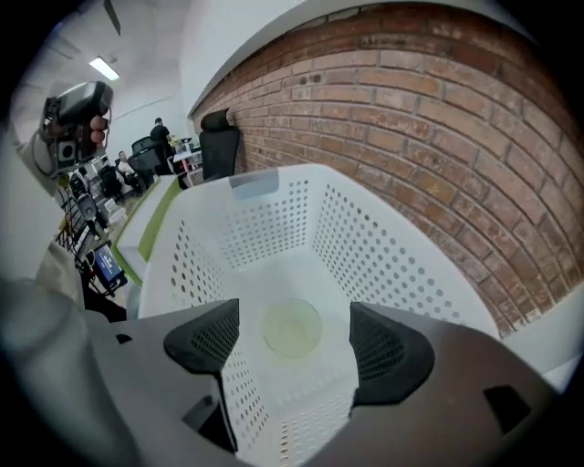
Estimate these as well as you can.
- nearer to lens (the point at <381, 203> / the basket at <366, 237>): The point at <381, 203>.
- nearer to lens (the point at <323, 157> / the point at <318, 175>): The point at <318, 175>.
- nearer to lens (the point at <375, 293> / the point at <299, 150>): The point at <375, 293>.
- nearer to lens (the point at <187, 148> / the point at <262, 108>): The point at <262, 108>.
